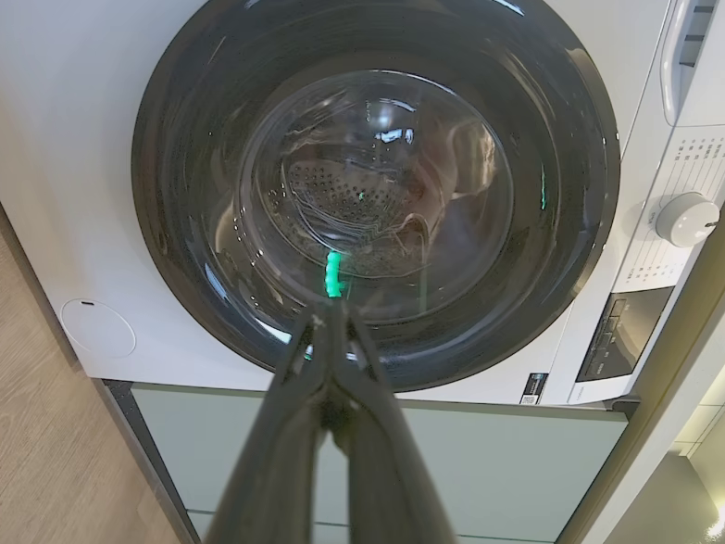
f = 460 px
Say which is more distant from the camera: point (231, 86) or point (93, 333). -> Point (93, 333)
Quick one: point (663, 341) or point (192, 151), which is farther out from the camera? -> Point (663, 341)
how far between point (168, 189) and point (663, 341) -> Approx. 24.7 in
